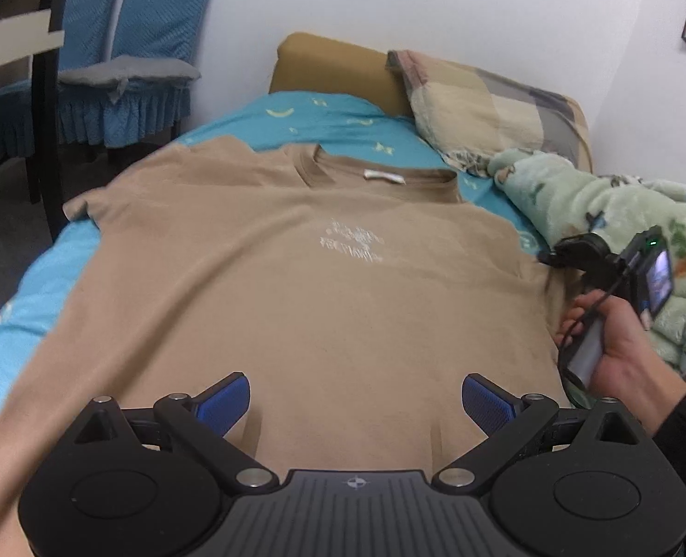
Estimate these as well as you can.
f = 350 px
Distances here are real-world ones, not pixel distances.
1. How far apart, point to point, are point (596, 46) and point (85, 273)?
I'd say 1.465m.
2. What depth would a depth sensor at the camera report for point (596, 46)?
About 0.753m.
3. How much deeper does point (427, 84) sit in the image than point (85, 273)?
0.536m behind.
4. Depth of point (338, 211) from the viewer?
Its depth is about 0.372m.
5. Compute the depth of point (193, 341) in camera coordinates.
Its depth is about 0.200m.
6. Find the depth of point (486, 544).
Depth: 0.038m.
7. What distance separates point (525, 24) from the camera?
I'd estimate 0.777m.
